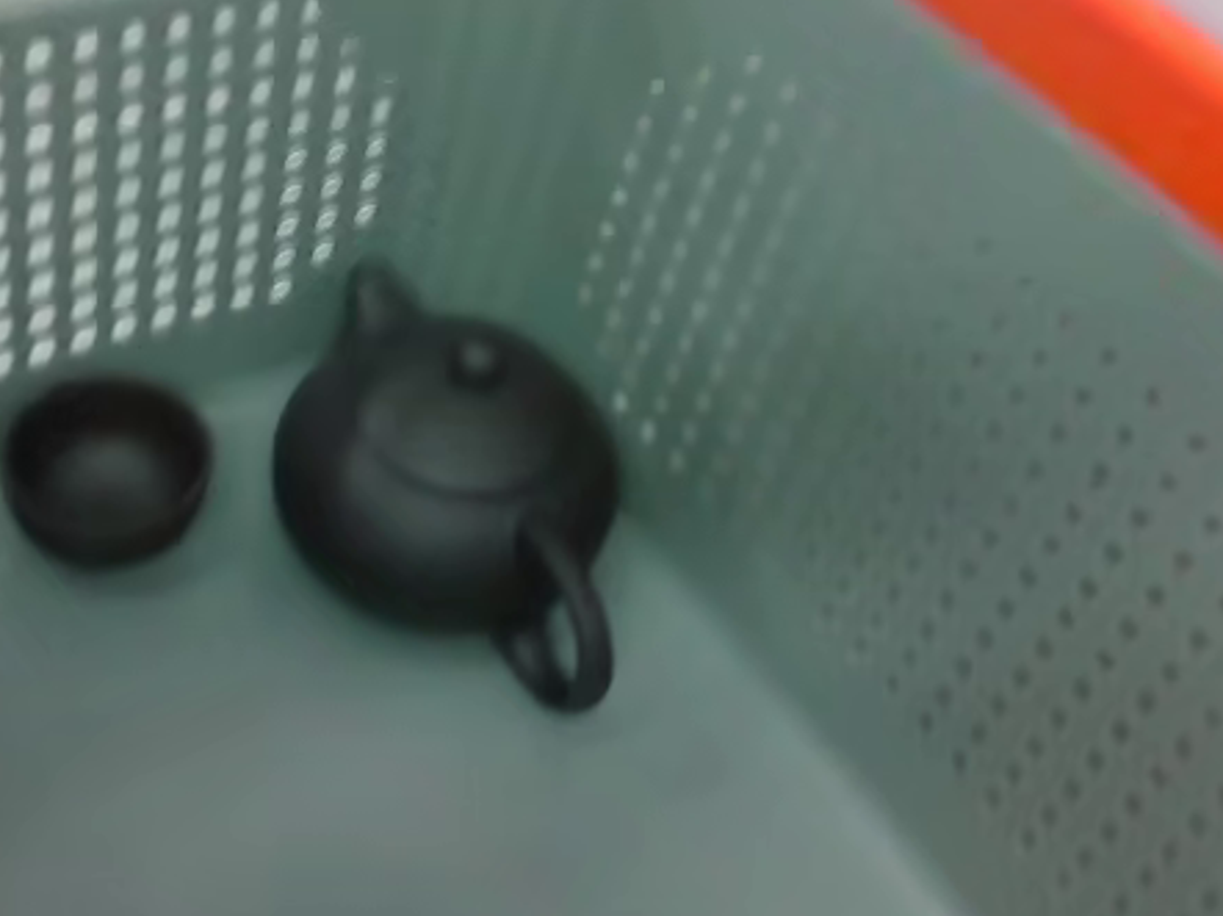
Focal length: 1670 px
What's the grasp width for the dark teapot?

8.0 cm

